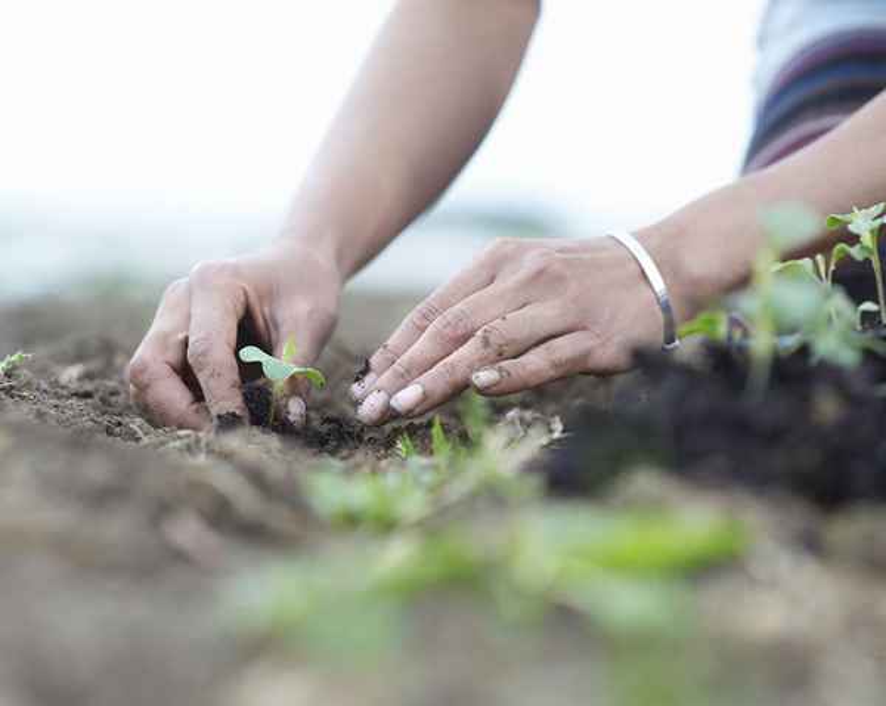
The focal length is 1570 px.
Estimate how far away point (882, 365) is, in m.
0.593
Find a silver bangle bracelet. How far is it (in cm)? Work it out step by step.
Location: (653, 284)
Edge pixels: (623, 231), (678, 346)
Span in pixels = √((678 − 623)² + (346 − 231)²) = 127 px
Physical span ≈ 6.2 cm
Depth = focal length × physical span / span in pixels = 1570 × 6.2 / 127 = 76.6 cm
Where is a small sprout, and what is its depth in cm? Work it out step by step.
Location: (281, 369)
Edge pixels: (239, 350), (321, 387)
Span in pixels = √((321 − 239)² + (387 − 350)²) = 90 px
Physical span ≈ 3.9 cm
Depth = focal length × physical span / span in pixels = 1570 × 3.9 / 90 = 68.0 cm
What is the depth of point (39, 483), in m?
0.509
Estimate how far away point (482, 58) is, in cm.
99.0
